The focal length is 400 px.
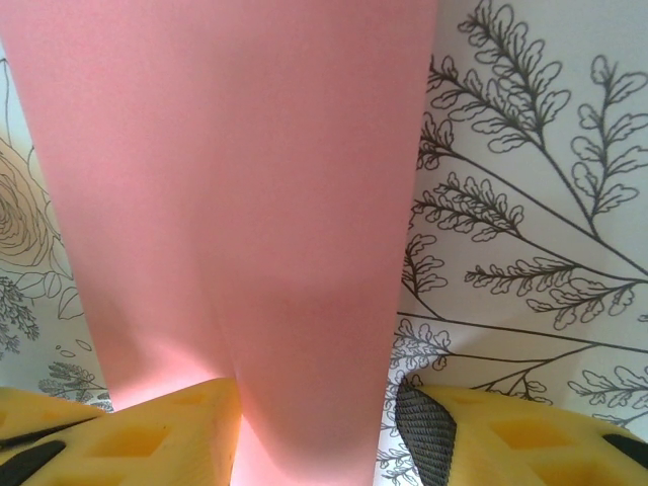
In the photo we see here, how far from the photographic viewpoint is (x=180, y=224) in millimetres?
85

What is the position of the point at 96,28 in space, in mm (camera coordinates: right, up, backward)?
(-42, 39, -72)

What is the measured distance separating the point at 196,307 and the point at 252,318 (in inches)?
0.61

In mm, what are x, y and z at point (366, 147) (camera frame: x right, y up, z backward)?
(6, 16, -66)

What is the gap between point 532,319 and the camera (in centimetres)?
7.2

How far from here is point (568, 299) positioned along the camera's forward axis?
68mm

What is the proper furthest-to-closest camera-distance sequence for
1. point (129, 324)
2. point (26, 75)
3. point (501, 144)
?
1. point (129, 324)
2. point (26, 75)
3. point (501, 144)

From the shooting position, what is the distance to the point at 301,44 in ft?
0.200

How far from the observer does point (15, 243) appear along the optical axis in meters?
0.107

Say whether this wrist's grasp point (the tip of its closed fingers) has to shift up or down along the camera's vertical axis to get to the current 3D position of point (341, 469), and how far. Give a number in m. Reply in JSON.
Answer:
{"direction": "down", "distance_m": 0.023}

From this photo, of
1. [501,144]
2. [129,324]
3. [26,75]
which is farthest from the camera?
[129,324]

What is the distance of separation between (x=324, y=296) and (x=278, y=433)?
0.148 ft

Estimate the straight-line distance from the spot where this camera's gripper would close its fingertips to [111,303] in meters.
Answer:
0.063

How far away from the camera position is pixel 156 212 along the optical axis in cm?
8.6

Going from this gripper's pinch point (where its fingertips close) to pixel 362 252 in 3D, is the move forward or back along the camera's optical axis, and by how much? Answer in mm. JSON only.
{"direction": "back", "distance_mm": 20}

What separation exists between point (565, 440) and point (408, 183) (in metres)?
0.048

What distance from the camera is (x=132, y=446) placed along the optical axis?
70mm

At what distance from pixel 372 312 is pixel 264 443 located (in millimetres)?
54

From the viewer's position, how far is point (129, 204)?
0.286ft

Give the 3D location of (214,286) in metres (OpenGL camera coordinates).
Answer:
(-0.025, -0.010, -0.088)

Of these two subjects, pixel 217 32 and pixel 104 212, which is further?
pixel 104 212

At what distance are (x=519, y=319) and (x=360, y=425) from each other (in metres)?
0.045

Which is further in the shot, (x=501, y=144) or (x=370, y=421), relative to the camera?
(x=370, y=421)

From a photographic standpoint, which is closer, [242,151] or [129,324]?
[242,151]

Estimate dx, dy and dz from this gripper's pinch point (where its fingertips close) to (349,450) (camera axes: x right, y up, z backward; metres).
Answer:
(0.004, -0.016, -0.004)

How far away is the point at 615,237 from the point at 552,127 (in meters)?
0.021

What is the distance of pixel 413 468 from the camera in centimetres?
9.8
